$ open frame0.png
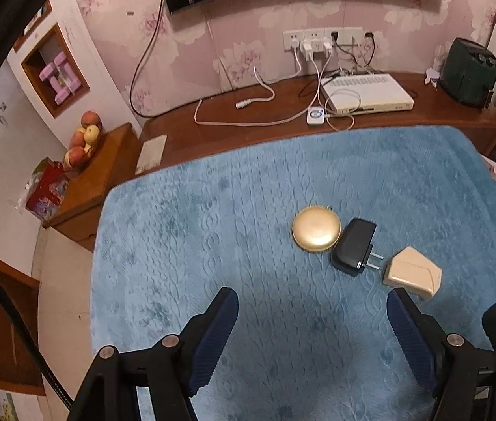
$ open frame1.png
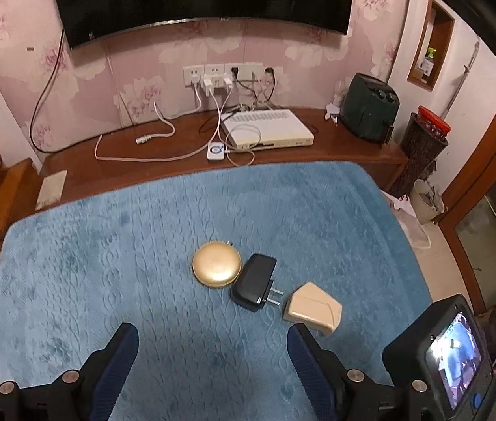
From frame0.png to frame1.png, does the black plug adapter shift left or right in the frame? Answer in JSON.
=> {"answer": "left"}
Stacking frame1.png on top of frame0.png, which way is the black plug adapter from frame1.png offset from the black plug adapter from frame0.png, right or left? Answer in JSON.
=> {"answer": "left"}
